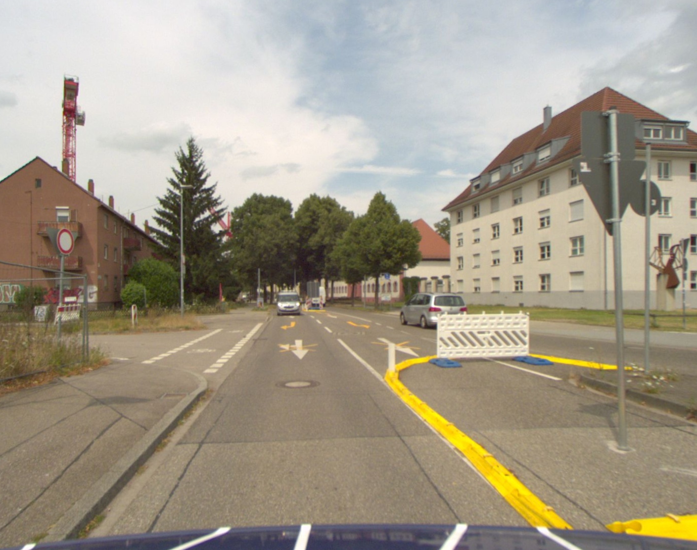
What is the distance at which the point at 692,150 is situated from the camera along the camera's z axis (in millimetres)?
35820

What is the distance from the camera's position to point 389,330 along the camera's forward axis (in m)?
20.9

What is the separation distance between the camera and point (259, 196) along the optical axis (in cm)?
7397

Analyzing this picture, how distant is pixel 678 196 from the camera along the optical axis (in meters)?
36.3

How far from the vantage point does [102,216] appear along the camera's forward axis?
125 ft

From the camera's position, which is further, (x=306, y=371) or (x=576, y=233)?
(x=576, y=233)

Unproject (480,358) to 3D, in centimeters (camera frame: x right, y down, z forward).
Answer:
(283, 185, 1041)

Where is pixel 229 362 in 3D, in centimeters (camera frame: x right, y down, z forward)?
(-309, 223, 1142)

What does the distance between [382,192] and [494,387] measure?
124ft

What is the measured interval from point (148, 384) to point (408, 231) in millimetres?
36258

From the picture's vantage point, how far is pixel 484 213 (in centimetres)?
5016

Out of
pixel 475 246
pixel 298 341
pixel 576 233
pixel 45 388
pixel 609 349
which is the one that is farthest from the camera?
pixel 475 246

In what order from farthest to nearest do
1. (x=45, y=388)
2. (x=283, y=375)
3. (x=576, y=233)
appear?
(x=576, y=233) > (x=283, y=375) > (x=45, y=388)

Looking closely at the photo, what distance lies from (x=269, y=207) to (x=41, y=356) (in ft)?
219

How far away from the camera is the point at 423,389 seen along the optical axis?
805 centimetres

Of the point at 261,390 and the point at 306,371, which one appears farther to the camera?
the point at 306,371

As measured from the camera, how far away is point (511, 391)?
7978 mm

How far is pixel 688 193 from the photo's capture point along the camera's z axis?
120 ft

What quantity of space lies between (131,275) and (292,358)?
35.9 metres

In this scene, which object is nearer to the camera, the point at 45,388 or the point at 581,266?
the point at 45,388

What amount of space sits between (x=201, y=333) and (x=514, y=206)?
3427cm

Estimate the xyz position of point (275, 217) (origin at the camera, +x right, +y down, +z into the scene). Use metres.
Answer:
(-10.74, -8.10, 64.63)

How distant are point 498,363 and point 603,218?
7.15 m
